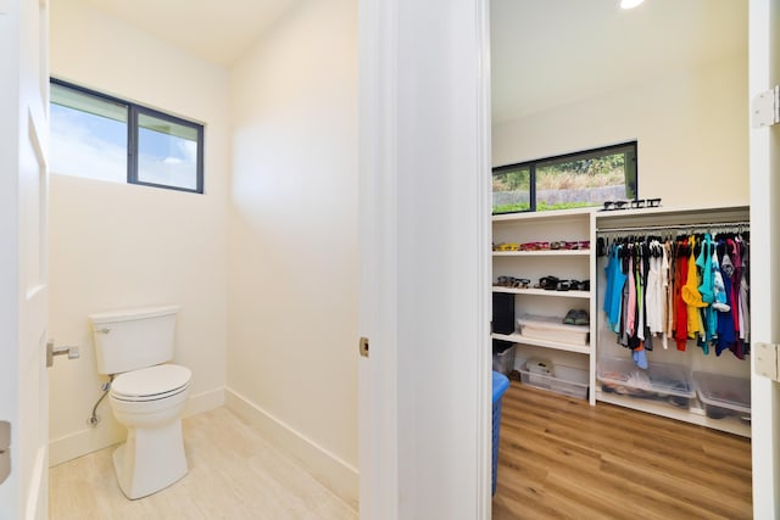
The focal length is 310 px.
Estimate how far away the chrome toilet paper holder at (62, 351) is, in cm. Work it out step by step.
Opposite edges: (46, 354), (79, 354)
Real size ≈ 8.6 cm
Apparent size = 79 - 46 = 33 px
Distance = focal length · real size / apparent size = 310 · 8.6 / 33 = 80.8 cm
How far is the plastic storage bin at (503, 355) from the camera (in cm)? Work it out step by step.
Opposite edges: (504, 340), (504, 374)
Real size ≈ 34.0 cm
Apparent size = 374 - 340 = 34 px
Distance = focal length · real size / apparent size = 310 · 34.0 / 34 = 310.0 cm
